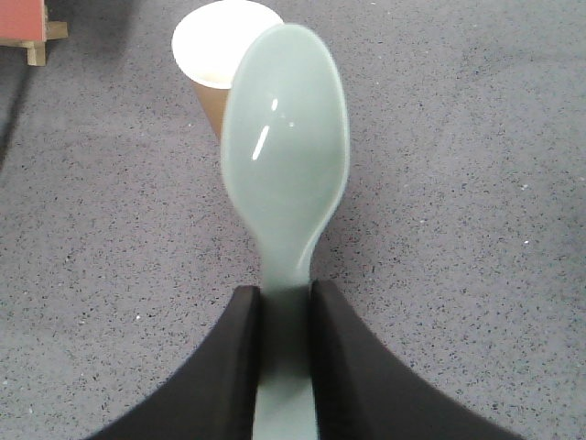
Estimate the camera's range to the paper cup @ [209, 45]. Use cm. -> The camera sees the paper cup @ [209, 45] at a depth of 38.9 centimetres.
